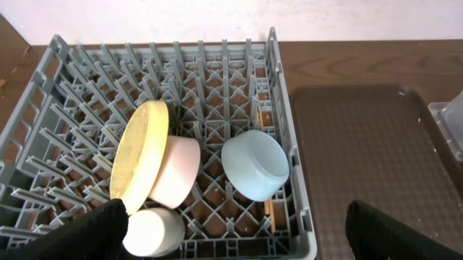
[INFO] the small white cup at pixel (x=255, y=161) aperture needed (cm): 11
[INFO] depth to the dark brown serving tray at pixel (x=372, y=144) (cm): 48
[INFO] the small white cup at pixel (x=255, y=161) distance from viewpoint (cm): 34
